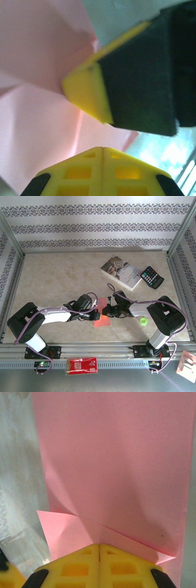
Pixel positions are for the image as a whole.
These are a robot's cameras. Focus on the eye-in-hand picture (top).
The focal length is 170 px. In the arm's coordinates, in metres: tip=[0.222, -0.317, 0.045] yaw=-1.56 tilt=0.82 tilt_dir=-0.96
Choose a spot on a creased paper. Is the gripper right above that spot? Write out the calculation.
Creased paper: at (22, 118)
Where the gripper would land: (72, 141)
Error right in the image ≈ -0.033 m
Error up in the image ≈ 0.020 m
Image right, in the arm's axes = (cos(yaw), sin(yaw)) = (cos(-1.56), sin(-1.56)) = (0.011, -1.000)
Image up, in the arm's axes = (-sin(yaw), cos(yaw)) = (1.000, 0.011)
Move = error right * image right + error up * image up = -0.033 * (0.011, -1.000) + 0.020 * (1.000, 0.011) = (0.020, 0.033) m
Goal = tip + move = (0.222, -0.317) + (0.020, 0.033) = (0.242, -0.284) m
Length of the move = sqrt(0.020^2 + 0.033^2) = 0.039 m
Lined up (within 0.02 m)? 0.039 >= 0.02, so no
